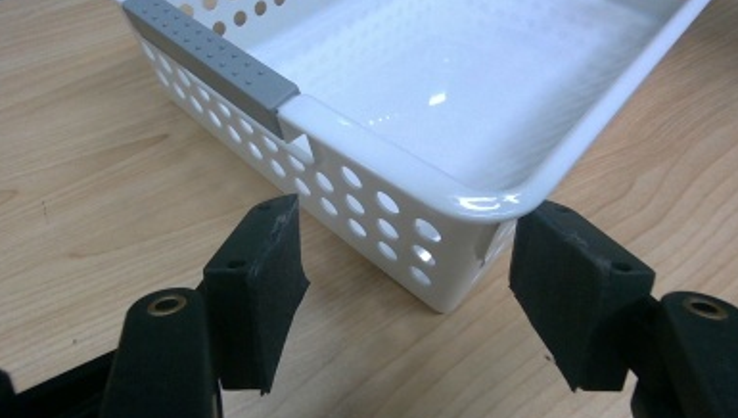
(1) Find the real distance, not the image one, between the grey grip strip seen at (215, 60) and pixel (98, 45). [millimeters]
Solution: Roughly 186 mm
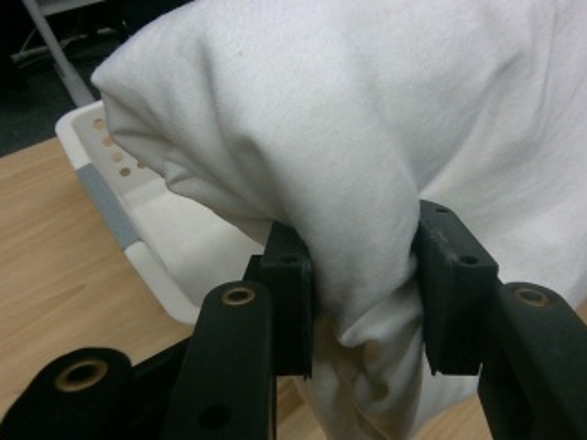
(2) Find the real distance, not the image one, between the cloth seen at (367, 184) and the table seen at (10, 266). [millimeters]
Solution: Roughly 329 mm
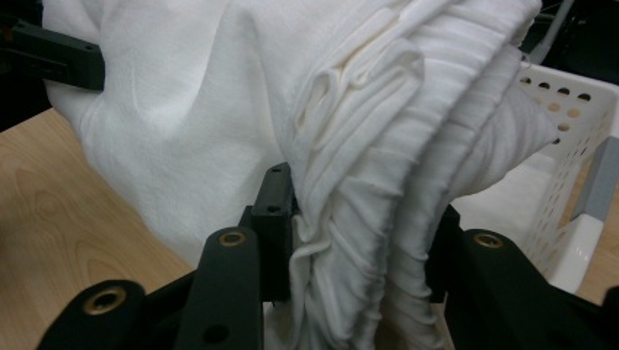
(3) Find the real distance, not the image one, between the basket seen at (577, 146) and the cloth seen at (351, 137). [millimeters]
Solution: Roughly 304 mm
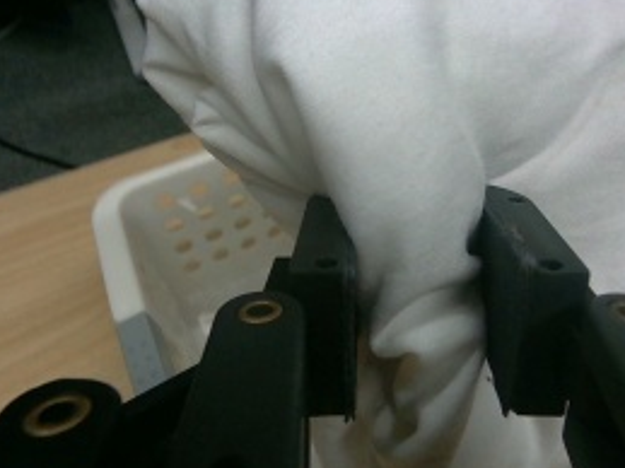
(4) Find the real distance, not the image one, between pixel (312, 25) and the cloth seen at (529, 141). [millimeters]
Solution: Roughly 46 mm
